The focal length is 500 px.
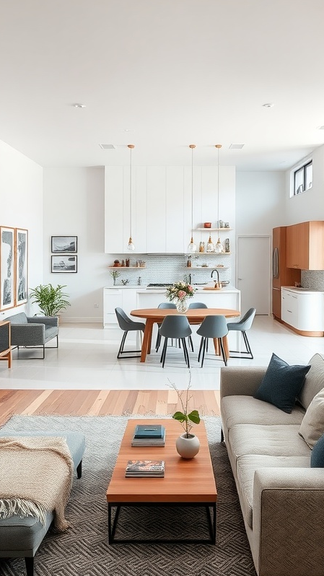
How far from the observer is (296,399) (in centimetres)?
359

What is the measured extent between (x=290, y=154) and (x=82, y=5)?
248 inches

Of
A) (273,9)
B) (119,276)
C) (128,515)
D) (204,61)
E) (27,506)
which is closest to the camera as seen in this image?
(27,506)

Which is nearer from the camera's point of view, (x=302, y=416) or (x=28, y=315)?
(x=302, y=416)

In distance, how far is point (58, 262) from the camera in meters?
10.8

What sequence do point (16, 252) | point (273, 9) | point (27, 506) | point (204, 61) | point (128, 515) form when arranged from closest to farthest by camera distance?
point (27, 506) < point (128, 515) < point (273, 9) < point (204, 61) < point (16, 252)

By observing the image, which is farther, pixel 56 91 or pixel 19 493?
pixel 56 91

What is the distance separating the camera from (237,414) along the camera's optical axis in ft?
11.3

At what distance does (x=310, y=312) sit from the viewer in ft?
29.4

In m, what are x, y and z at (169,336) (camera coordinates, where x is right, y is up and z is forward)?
(0.10, -0.63, 6.52)

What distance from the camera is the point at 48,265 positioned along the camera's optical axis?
35.6 feet

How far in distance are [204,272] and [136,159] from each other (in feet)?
9.27

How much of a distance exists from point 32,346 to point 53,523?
478 centimetres

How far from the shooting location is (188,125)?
712 cm

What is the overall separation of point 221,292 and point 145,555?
5927mm

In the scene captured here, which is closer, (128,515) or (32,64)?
(128,515)

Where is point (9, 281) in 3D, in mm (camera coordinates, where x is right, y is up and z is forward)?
(-2526, 115, 8341)

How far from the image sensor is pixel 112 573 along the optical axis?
2411 mm

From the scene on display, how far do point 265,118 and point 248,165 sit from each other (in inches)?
149

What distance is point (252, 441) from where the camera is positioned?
9.69 feet

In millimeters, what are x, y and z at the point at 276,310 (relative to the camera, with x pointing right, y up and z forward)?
(2534, -503, 11216)

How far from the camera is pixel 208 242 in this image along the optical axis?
34.1 ft

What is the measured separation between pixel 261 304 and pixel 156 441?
29.1 feet
